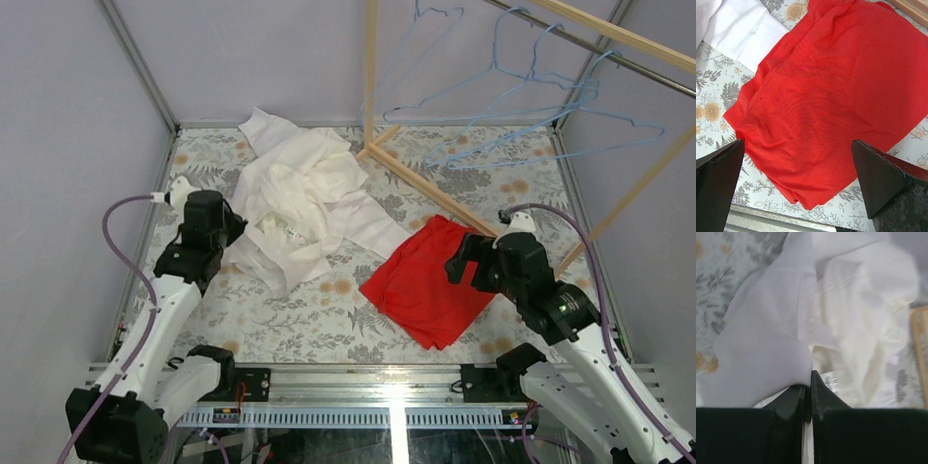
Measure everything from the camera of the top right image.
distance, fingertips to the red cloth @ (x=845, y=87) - 0.158 m
